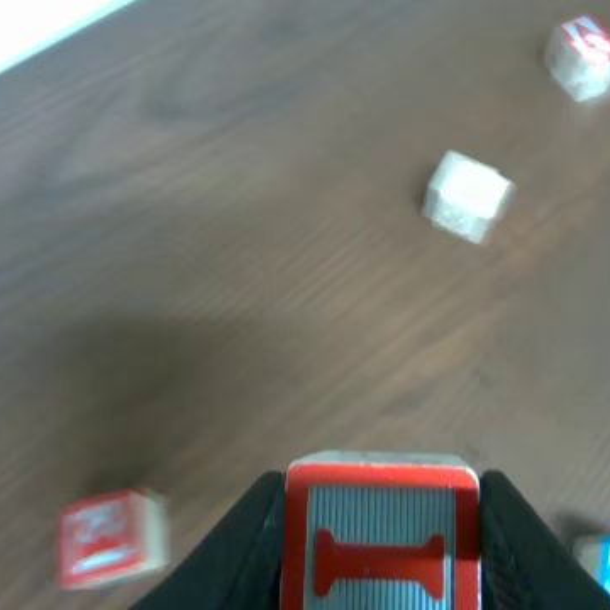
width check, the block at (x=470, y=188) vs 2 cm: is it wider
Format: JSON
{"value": true}
